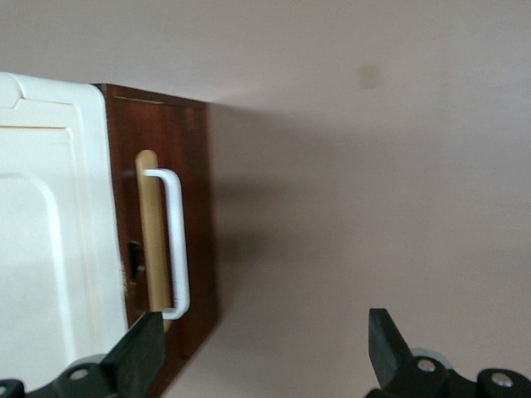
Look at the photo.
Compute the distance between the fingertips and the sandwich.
I don't see the sandwich anywhere in the frame.
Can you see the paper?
No
